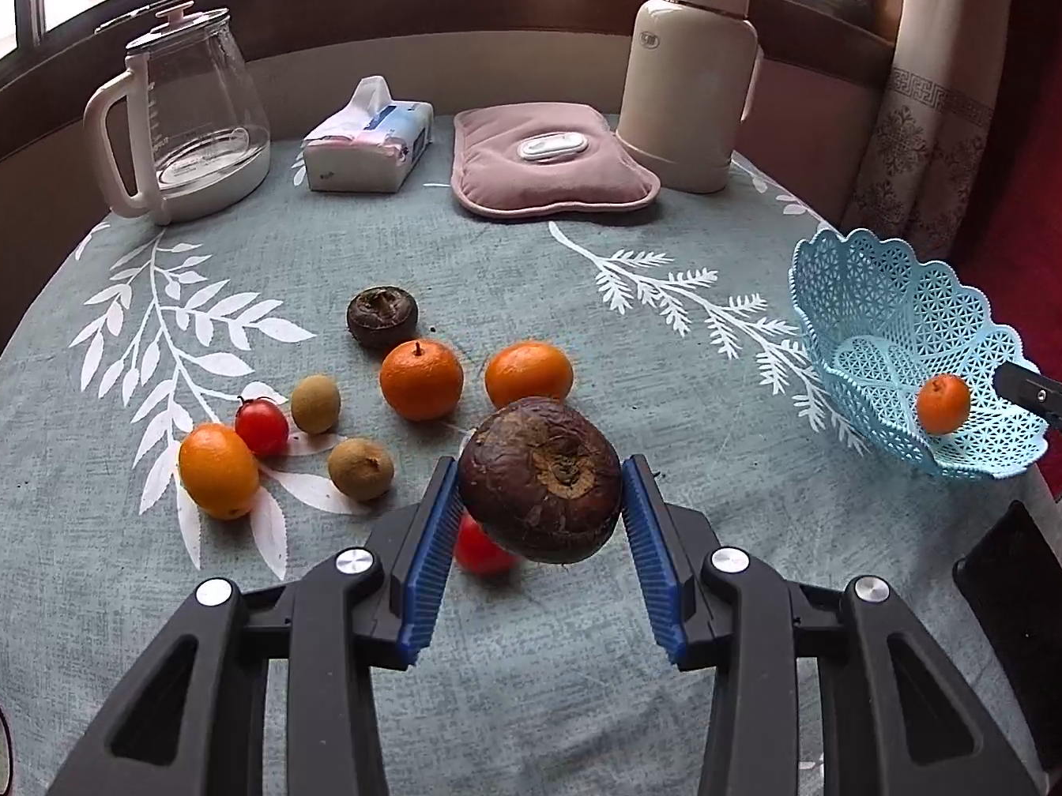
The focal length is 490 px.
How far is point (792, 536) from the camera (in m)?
0.193
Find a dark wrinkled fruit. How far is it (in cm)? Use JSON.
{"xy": [382, 317], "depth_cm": 25.6}
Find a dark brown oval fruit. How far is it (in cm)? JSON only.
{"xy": [540, 477], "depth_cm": 10.7}
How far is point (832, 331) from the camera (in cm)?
29.7
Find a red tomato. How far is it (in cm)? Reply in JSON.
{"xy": [259, 420], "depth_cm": 19.8}
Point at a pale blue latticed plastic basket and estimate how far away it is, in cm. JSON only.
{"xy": [886, 320], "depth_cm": 30.6}
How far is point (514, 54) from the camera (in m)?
0.563
